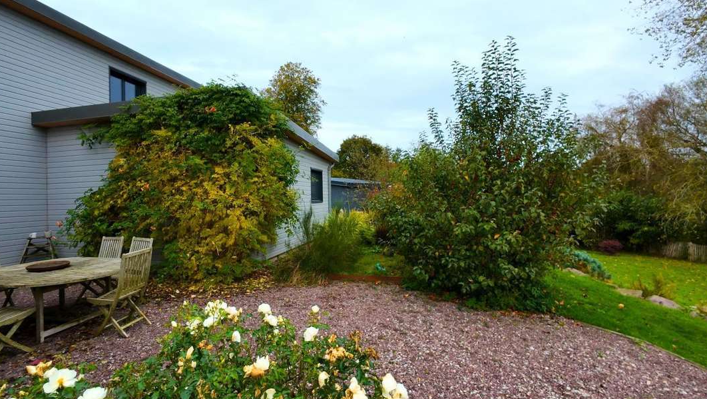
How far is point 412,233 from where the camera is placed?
464 cm

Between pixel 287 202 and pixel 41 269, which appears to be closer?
pixel 41 269

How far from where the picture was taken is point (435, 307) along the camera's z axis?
421 cm

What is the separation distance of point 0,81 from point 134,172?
131 inches

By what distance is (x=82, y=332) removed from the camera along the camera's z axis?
11.1 ft

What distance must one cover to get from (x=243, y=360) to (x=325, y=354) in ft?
1.30

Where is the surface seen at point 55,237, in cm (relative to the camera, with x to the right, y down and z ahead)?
(-599, 76, 614)

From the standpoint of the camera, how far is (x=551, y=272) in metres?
4.37

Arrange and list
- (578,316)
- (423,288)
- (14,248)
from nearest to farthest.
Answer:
(578,316), (423,288), (14,248)

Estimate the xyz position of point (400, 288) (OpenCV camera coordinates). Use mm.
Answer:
(718, 1377, 5028)

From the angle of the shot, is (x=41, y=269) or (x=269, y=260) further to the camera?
(x=269, y=260)

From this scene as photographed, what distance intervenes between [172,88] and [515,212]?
998 centimetres

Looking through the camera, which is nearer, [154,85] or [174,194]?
[174,194]

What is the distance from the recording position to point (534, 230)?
409cm

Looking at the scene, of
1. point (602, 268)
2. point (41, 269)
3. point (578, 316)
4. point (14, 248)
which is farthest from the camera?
point (602, 268)

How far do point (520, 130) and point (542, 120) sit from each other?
28 centimetres

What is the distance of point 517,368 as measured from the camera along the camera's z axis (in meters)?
2.77

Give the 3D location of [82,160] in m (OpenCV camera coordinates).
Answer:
(-5.36, -0.78, 6.03)

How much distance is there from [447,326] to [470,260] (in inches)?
36.8

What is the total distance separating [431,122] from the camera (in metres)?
4.84

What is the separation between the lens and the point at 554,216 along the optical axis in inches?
162

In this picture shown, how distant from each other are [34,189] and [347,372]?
26.1 feet

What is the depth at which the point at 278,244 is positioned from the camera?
7548mm
